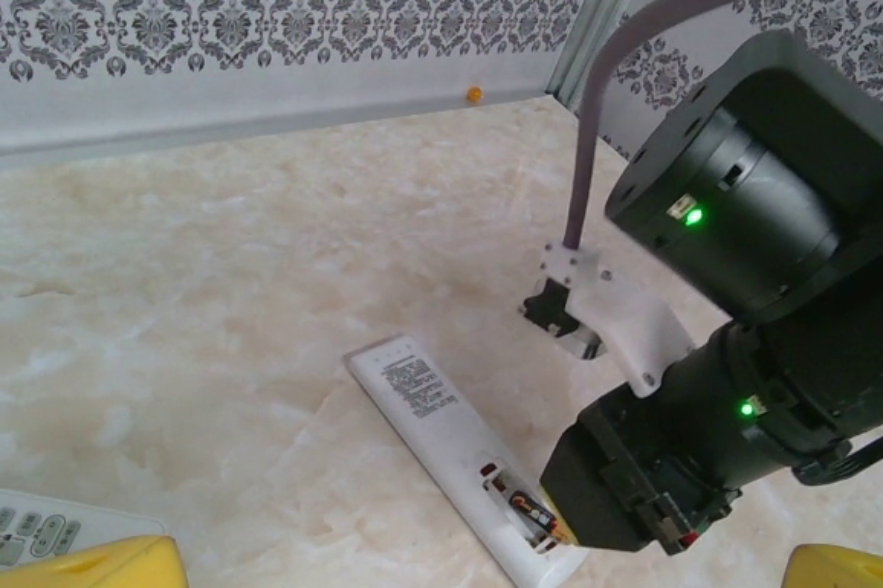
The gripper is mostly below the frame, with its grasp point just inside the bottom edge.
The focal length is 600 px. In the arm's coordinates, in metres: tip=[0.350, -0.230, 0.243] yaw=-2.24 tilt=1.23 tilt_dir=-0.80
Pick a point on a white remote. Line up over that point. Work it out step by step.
White remote: at (42, 529)
Going straight down, the gripper lands: below the image
Gap right in the image ≈ -0.133 m
Gap up in the image ≈ 0.084 m
Image right, in the arm's axes = (cos(yaw), sin(yaw)) = (cos(-2.24), sin(-2.24)) = (-0.620, -0.784)
Image up, in the arm's axes = (-sin(yaw), cos(yaw)) = (0.784, -0.620)
Move = gap right × image right + gap up × image up = -0.133 × (-0.620, -0.784) + 0.084 × (0.784, -0.620) = (0.148, 0.052) m
Target = tip + move = (0.350, -0.230) + (0.148, 0.052) = (0.498, -0.178) m
Distance to move = √(0.148² + 0.052²) = 0.157 m
Lined up to begin with (within 0.02 m)? 0.157 ≥ 0.02, so no
